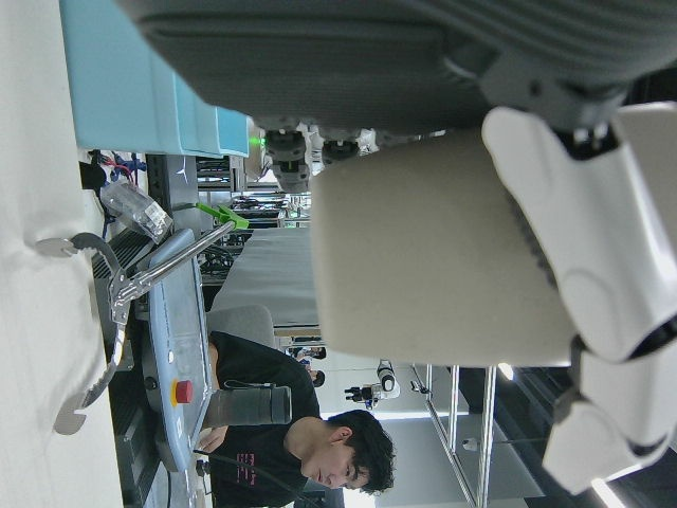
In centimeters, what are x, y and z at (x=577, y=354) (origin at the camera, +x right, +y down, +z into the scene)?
(4.3, 1.8, 8.8)

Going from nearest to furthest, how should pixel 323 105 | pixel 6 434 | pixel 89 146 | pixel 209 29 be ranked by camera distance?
pixel 209 29
pixel 323 105
pixel 6 434
pixel 89 146

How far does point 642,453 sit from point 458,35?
0.079 meters

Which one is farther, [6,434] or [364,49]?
[6,434]

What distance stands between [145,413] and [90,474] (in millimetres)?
200

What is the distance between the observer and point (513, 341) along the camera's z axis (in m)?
0.109

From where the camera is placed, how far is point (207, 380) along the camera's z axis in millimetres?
819

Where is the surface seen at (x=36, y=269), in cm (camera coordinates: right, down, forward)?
(-21.7, 1.2, 34.9)

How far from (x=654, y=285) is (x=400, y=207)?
5.3 cm

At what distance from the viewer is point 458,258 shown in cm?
10.8

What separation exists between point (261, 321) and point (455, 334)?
1.715 m

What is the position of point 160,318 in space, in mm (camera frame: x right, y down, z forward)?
(-214, 79, 582)

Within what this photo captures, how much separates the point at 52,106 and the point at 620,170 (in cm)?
41.4

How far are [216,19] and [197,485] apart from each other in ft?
4.098

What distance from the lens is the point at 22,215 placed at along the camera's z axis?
0.335 m

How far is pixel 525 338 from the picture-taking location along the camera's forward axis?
10.8cm

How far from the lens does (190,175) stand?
41.38 inches

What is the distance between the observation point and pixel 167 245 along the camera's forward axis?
0.654 meters

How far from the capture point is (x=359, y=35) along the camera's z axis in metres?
0.072

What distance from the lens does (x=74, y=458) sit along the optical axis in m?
0.396

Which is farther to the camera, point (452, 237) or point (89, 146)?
point (89, 146)

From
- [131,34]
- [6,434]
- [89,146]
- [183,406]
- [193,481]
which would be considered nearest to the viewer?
[6,434]

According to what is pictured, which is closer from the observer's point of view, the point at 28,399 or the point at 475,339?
the point at 475,339
